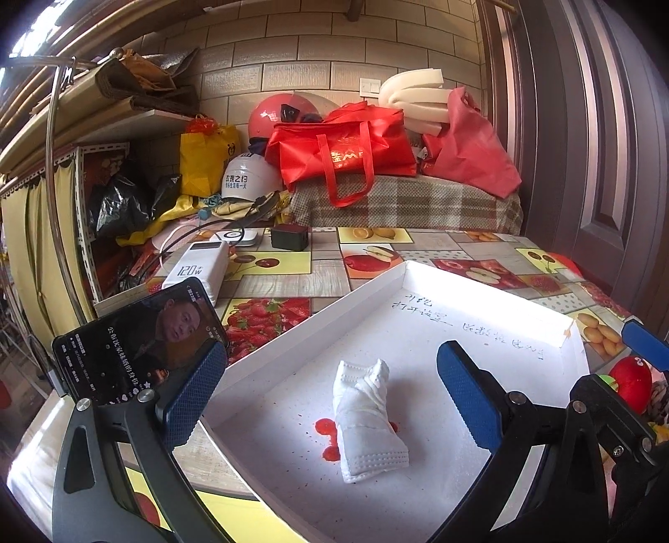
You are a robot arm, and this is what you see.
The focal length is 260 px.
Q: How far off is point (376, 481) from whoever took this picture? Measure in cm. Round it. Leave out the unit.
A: 12
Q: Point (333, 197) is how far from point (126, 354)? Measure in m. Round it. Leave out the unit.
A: 0.60
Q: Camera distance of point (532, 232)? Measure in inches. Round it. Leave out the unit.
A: 27
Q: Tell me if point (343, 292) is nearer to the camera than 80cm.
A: yes
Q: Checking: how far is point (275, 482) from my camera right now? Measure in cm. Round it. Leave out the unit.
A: 12
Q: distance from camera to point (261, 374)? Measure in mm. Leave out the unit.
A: 176
